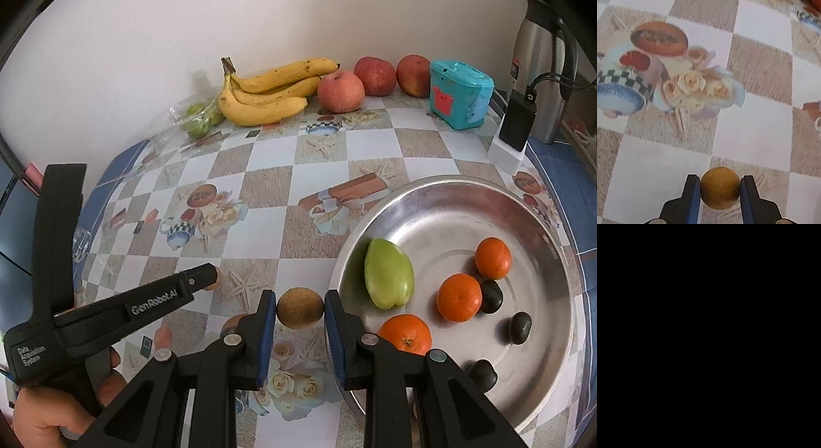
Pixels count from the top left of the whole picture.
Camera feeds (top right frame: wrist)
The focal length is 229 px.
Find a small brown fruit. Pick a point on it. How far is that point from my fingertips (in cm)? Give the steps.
Where the fingertips would meet: at (716, 180), depth ≈ 13.1 cm
Small brown fruit: at (720, 188), depth ≈ 12.2 cm
Ahead = object depth - fingertip depth = 12.2 - 13.1 = -0.9 cm
Right of the fingertips ≈ 0.2 cm
Down from the fingertips ≈ 0.2 cm
Total distance = √(ahead² + right² + down²) = √((-0.9)² + 0.2² + 0.2²) = 0.9 cm
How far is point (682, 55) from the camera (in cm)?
19.0
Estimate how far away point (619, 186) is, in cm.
14.0
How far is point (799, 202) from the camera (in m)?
0.169
